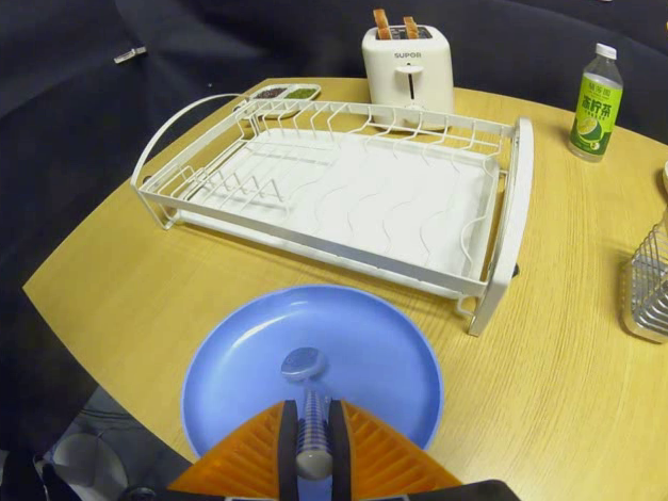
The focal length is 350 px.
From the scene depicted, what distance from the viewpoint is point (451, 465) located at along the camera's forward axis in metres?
0.182

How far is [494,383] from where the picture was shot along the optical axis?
21.9 cm

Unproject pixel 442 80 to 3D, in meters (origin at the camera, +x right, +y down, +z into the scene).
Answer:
(0.141, -0.250, 0.383)

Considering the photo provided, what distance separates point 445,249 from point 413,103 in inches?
9.65

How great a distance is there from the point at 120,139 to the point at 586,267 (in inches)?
40.26

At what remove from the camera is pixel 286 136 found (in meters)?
0.488

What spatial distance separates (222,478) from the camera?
0.249 feet

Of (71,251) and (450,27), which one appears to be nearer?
(71,251)

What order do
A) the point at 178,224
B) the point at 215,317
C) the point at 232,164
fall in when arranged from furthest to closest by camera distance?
the point at 232,164, the point at 178,224, the point at 215,317

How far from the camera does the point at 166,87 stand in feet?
2.652

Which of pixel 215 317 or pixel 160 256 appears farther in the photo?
pixel 160 256

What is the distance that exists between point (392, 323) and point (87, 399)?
4.027 ft

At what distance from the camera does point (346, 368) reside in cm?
23.8

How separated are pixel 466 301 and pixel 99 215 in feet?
1.692

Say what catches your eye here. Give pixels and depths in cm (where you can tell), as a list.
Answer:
- wooden table (565, 403): 19.3 cm
- metal spoon (311, 408)

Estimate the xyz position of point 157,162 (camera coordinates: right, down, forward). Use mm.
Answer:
(-304, -179, 534)

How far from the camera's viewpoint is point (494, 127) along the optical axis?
1.083ft

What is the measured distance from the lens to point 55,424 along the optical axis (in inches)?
30.66
